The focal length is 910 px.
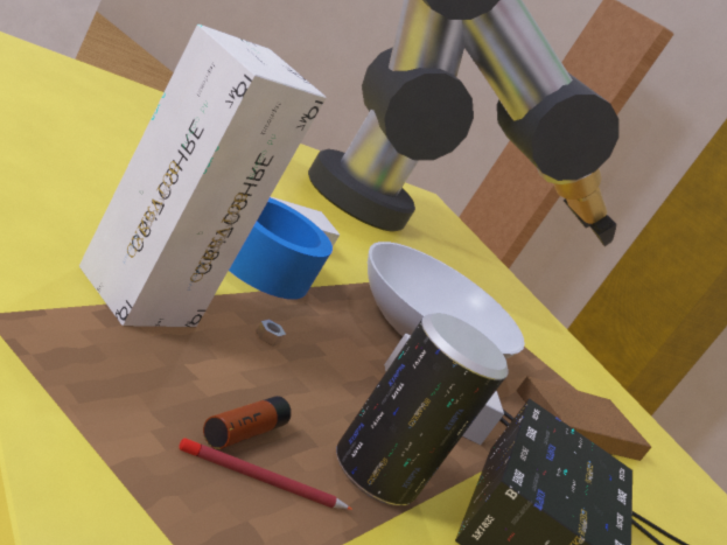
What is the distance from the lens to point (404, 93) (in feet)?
3.445

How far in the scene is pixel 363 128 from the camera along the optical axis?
1.122m

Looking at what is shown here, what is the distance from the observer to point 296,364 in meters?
0.714

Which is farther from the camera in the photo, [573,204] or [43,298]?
[573,204]

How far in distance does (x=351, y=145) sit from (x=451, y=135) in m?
0.128

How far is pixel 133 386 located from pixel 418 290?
17.47 inches

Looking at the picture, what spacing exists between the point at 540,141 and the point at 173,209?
23.39 inches

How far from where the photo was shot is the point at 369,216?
3.628 feet

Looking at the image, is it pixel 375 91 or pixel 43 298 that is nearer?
pixel 43 298

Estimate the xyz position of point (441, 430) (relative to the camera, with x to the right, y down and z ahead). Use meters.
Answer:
(0.050, 0.101, 0.588)

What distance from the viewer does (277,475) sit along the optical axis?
0.561 meters

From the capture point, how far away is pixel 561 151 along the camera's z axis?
3.571 feet

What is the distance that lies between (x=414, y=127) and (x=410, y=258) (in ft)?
0.635

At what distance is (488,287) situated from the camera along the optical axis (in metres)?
1.161

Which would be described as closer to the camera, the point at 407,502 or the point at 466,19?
the point at 407,502

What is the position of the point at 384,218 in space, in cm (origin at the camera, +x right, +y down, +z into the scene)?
(2.6, -6.6, 111.4)

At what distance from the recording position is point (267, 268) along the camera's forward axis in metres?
0.783
